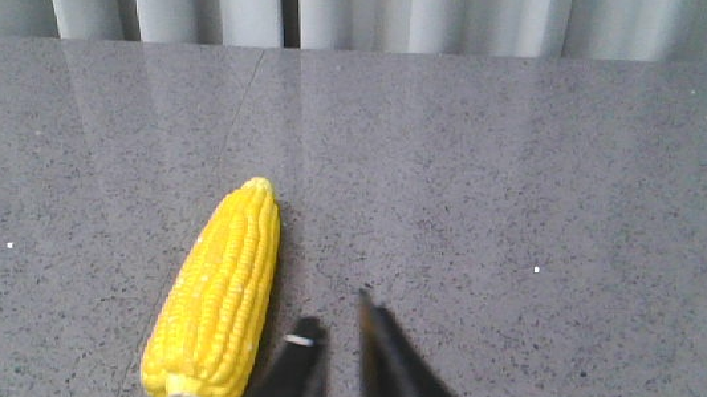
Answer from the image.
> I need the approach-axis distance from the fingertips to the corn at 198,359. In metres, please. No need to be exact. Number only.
0.15
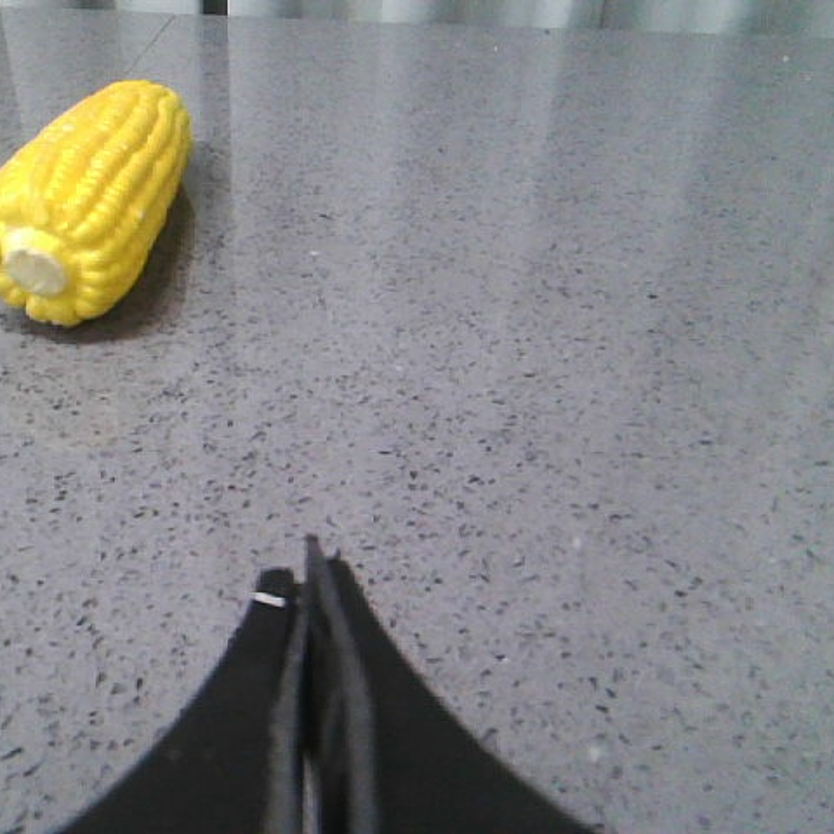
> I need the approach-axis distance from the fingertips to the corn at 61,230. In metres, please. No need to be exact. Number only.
0.14
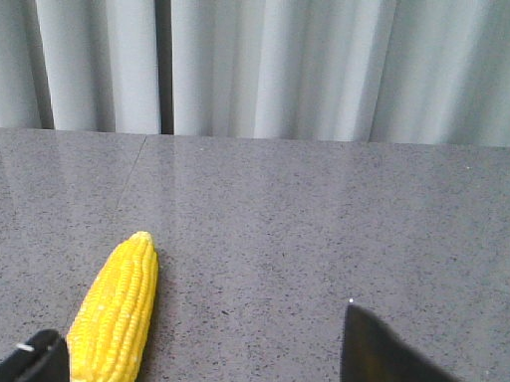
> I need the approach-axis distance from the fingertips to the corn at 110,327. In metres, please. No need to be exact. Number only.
0.18
